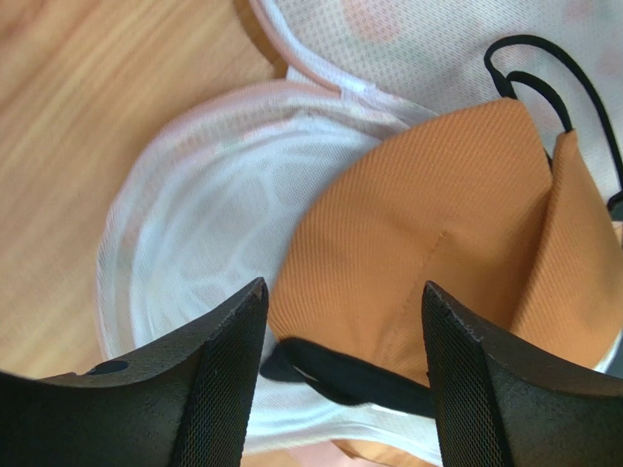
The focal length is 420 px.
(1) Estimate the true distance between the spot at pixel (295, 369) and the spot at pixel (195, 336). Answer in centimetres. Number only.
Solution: 10.7
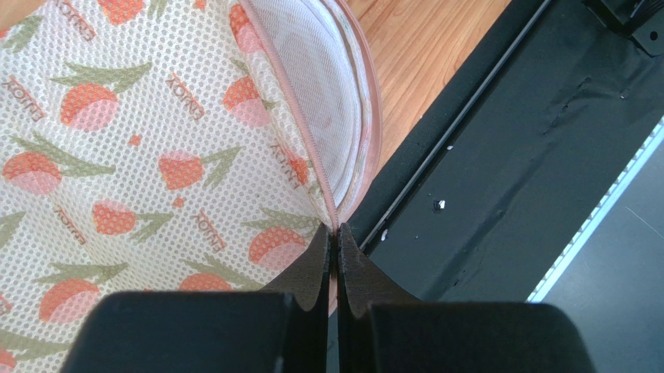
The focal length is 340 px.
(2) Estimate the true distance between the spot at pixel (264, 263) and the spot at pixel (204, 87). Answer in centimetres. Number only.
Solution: 8.9
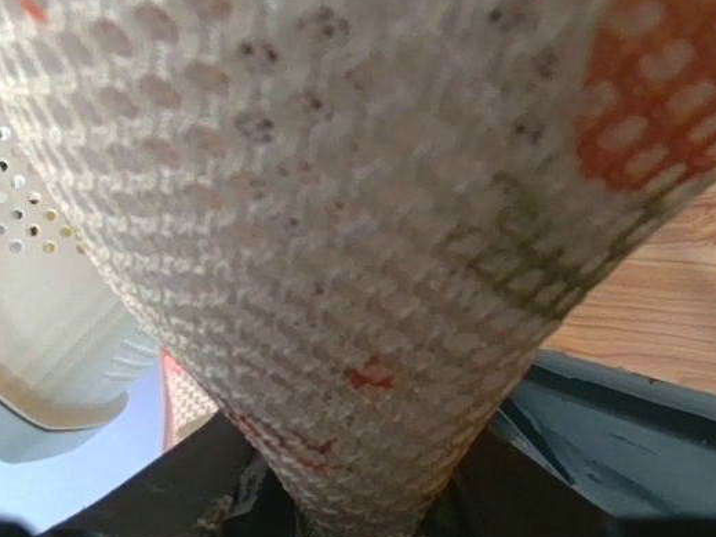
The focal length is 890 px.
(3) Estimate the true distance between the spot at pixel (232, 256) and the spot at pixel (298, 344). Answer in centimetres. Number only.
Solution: 1.0
